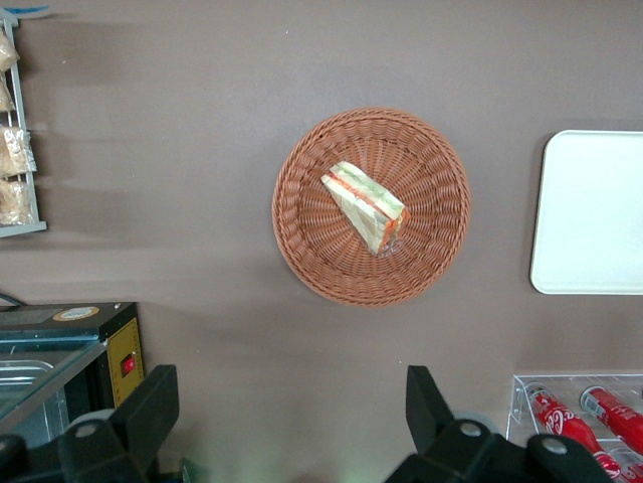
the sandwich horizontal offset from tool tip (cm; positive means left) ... -6.8
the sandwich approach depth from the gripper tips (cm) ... 37.5
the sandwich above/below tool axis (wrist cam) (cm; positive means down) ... -4.6
